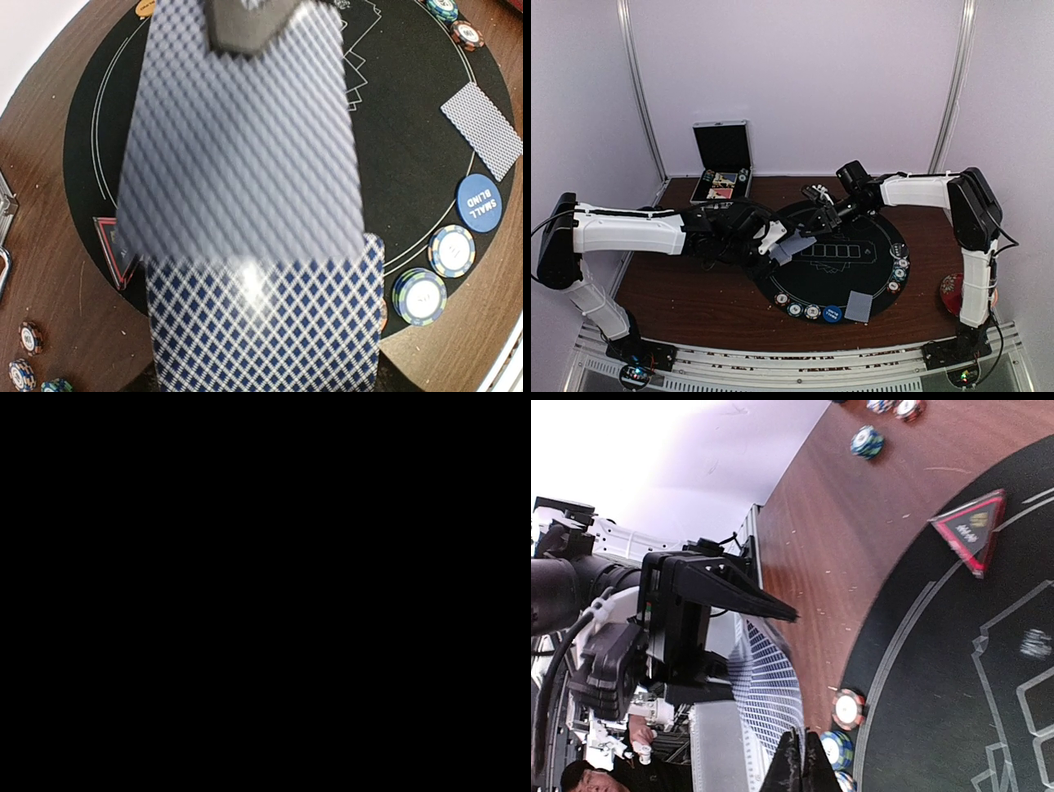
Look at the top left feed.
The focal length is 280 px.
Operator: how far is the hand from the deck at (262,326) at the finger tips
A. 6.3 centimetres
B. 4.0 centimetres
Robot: B
